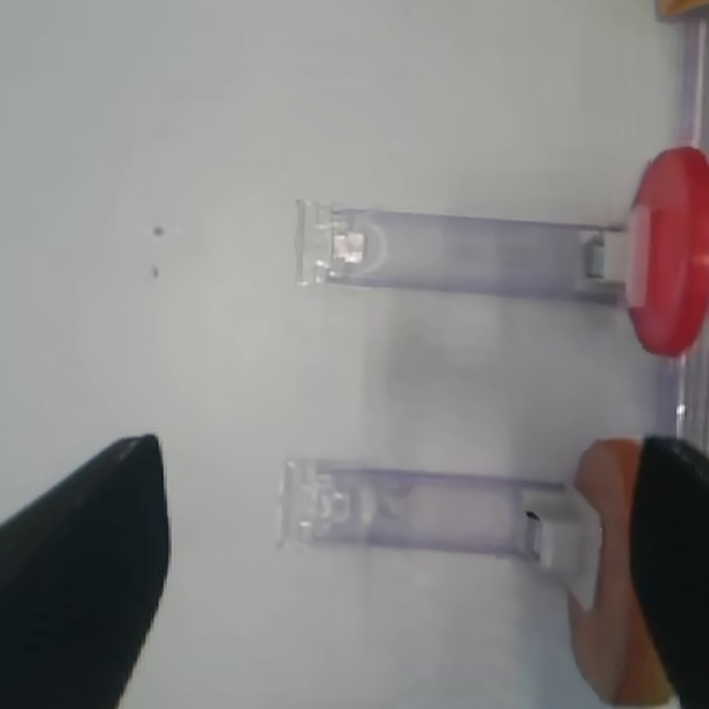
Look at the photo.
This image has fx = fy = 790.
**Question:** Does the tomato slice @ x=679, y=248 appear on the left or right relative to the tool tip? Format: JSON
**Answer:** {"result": "right"}

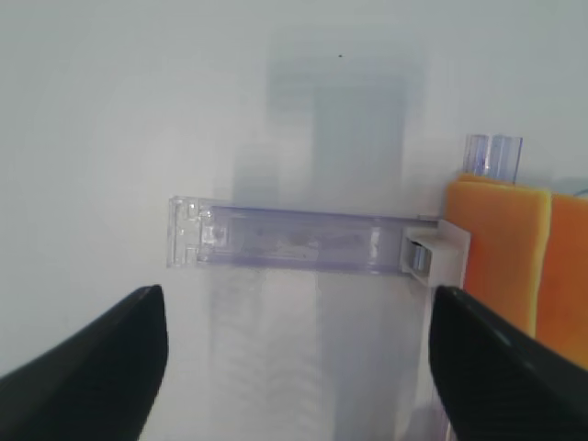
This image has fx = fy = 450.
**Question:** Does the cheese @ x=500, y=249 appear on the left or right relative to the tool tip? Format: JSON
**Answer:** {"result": "right"}

